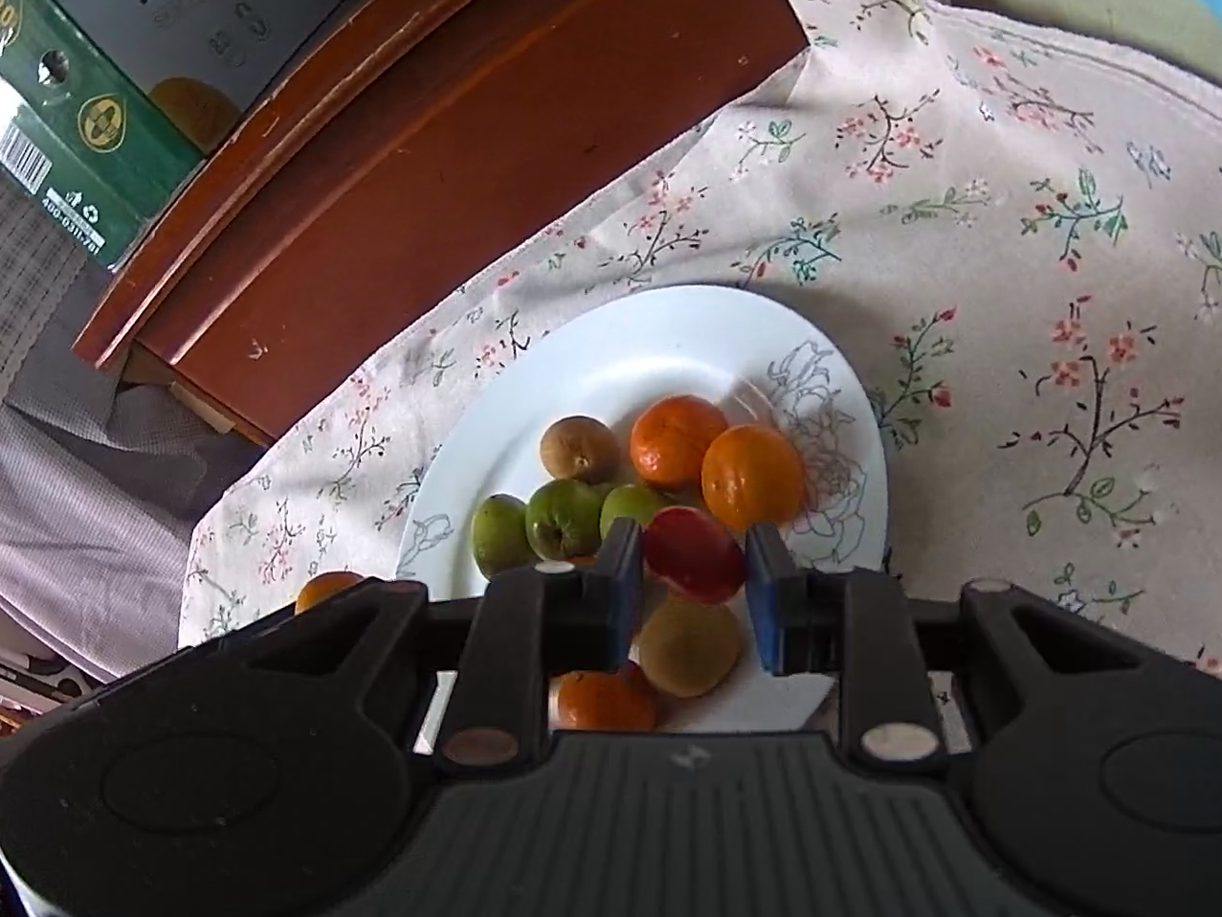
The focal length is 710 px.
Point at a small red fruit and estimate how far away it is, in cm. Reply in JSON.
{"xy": [685, 547], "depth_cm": 13.4}
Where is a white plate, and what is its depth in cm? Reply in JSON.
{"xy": [738, 349], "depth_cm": 25.4}
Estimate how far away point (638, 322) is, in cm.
28.6
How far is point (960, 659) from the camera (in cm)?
8.4
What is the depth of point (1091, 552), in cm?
16.0
